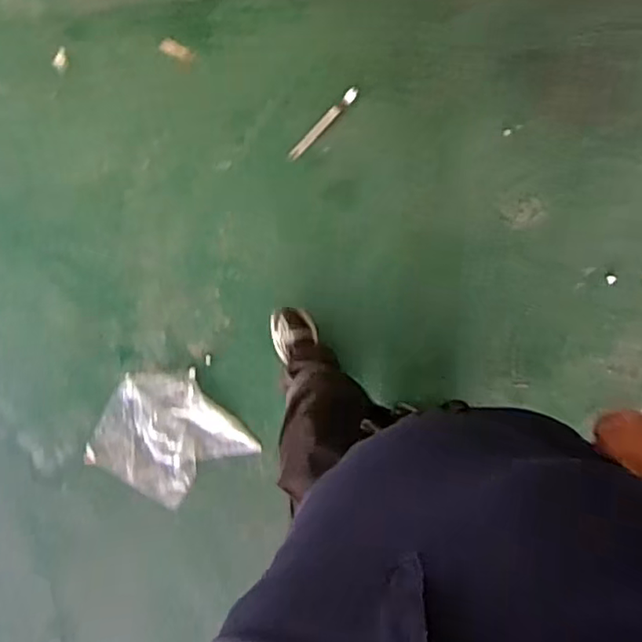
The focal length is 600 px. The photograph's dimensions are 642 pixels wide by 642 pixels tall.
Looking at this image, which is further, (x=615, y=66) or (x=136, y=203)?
(x=136, y=203)

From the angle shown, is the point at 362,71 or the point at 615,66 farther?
the point at 362,71

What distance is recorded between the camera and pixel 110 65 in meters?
1.695

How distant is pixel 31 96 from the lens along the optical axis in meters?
1.770

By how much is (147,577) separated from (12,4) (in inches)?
65.25

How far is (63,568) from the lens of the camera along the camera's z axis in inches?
62.96

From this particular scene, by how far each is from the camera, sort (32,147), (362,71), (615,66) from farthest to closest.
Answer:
(32,147)
(362,71)
(615,66)

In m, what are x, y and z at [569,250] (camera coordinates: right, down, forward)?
(0.610, -0.172, 1.476)

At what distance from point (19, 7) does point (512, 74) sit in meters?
1.403

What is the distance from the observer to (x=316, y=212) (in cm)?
160.7

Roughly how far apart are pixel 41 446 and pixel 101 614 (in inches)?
18.67

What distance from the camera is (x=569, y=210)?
1.473 metres

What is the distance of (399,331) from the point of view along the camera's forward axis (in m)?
1.568

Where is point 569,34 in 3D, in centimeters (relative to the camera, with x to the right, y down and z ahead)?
(60.9, -70.3, 147.5)

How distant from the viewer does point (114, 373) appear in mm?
1630

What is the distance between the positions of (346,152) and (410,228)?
0.854ft

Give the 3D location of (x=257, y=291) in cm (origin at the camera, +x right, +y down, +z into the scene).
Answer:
(-17.1, -8.0, 163.1)

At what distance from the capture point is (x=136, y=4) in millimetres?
1652

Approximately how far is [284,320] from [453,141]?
0.629 meters

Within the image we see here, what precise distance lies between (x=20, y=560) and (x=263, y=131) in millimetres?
1322

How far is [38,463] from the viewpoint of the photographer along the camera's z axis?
1655 millimetres

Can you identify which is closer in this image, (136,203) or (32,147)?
(136,203)

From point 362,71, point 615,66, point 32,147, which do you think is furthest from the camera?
point 32,147
